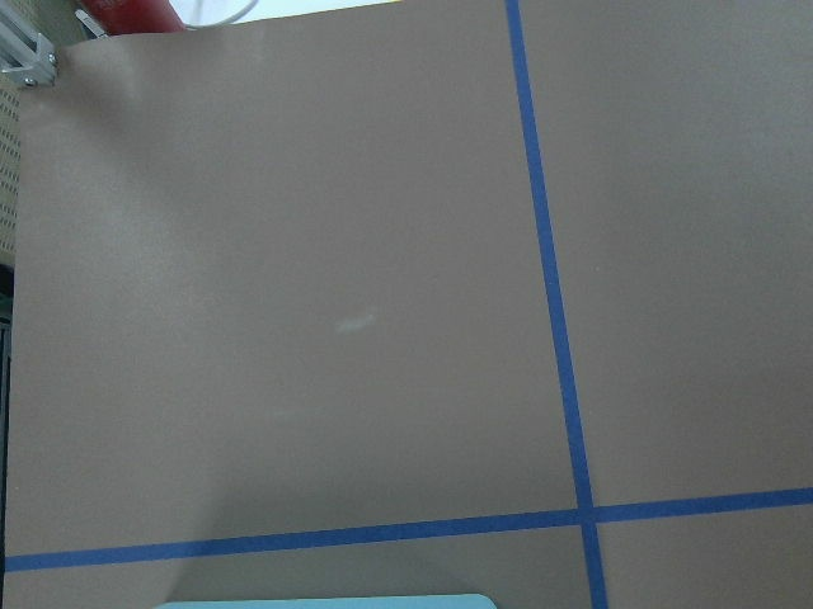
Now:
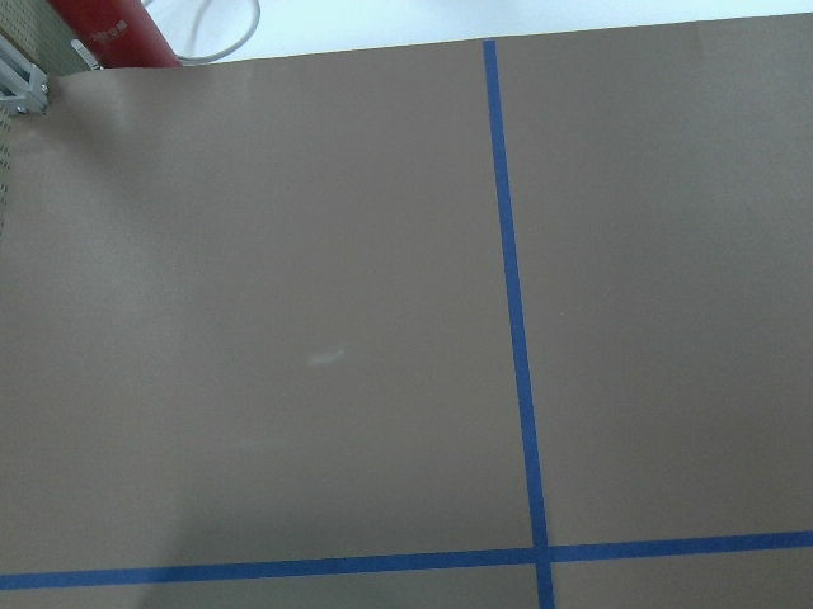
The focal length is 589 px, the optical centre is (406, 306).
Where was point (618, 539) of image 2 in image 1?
[665, 497]
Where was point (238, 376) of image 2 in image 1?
[266, 345]
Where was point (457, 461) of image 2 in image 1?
[496, 423]
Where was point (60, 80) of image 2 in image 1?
[67, 49]
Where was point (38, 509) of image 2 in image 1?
[70, 487]
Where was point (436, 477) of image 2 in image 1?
[474, 441]
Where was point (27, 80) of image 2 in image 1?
[34, 50]
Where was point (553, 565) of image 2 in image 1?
[598, 525]
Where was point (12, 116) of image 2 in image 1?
[20, 88]
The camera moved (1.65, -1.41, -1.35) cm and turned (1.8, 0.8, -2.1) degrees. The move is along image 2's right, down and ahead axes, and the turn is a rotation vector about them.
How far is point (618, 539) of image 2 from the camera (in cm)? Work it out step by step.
Match in image 1: (665, 497)
Lens distortion: small
Without the rotation = (665, 497) rotated by (-1.8, -0.8, 2.1) degrees = (651, 526)
Shift in x = 651 − 618 = 33 px
Pixels from centre = 651 − 406 = 245 px
Depth = (focal length × move right − pixels from centre × move ahead) ÷ shift = (589 × 1.65 − 245 × (-1.35)) ÷ 33 = (971.85 − (-330.75)) ÷ 33 = 1302.6 ÷ 33 = 39.5 cm
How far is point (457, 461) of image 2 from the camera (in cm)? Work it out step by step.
Match in image 1: (496, 423)
Lens distortion: small
Without the rotation = (496, 423) rotated by (-1.8, -0.8, 2.1) degrees = (483, 445)
Shift in x = 483 − 457 = 26 px
Pixels from centre = 483 − 406 = 77 px
Depth = (focal length × move right − pixels from centre × move ahead) ÷ shift = (589 × 1.65 − 77 × (-1.35)) ÷ 26 = (971.85 − (-103.95)) ÷ 26 = 1075.8 ÷ 26 = 41.4 cm
